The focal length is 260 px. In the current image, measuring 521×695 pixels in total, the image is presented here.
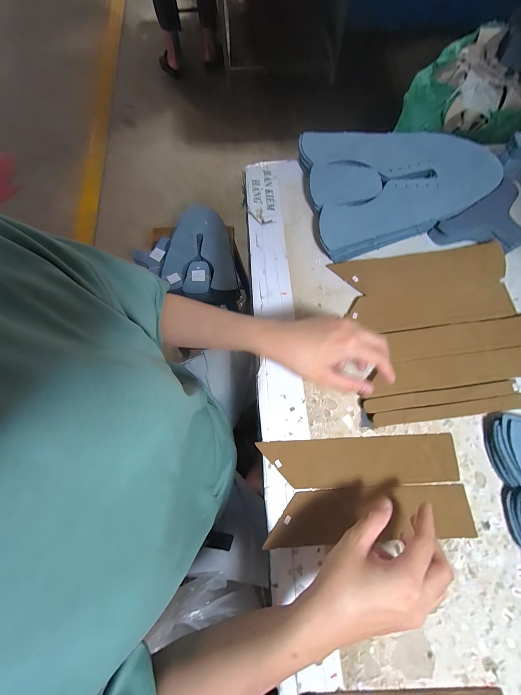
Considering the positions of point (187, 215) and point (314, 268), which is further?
point (187, 215)

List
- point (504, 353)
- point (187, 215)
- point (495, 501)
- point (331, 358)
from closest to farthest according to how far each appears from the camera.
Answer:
point (331, 358)
point (495, 501)
point (504, 353)
point (187, 215)

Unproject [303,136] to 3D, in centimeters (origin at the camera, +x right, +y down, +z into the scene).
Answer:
(7.0, -34.0, 41.5)

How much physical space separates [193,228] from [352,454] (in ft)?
2.42

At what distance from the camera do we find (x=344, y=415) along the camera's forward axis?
32.7cm

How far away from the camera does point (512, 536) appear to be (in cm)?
28.9

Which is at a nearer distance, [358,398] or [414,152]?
[358,398]

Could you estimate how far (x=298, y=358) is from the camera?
256 mm

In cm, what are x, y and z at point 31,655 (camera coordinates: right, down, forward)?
(-11.1, 14.9, 12.4)

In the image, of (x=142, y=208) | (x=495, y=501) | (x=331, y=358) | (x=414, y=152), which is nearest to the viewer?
(x=331, y=358)

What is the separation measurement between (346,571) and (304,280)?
0.33 meters

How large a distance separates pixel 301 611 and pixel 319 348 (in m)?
0.22

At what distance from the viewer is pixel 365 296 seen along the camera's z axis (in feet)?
1.19

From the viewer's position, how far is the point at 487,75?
2.497 feet

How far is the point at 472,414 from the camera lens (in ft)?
1.05

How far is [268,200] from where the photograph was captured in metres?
0.42

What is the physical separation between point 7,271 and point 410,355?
0.39 meters

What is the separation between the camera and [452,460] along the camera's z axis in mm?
309

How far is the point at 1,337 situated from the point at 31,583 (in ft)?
0.42

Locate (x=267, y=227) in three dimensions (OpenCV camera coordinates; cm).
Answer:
(1.1, -19.1, 40.9)

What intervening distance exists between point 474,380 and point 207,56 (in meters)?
2.55

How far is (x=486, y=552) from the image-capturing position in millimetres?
286

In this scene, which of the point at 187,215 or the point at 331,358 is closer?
the point at 331,358
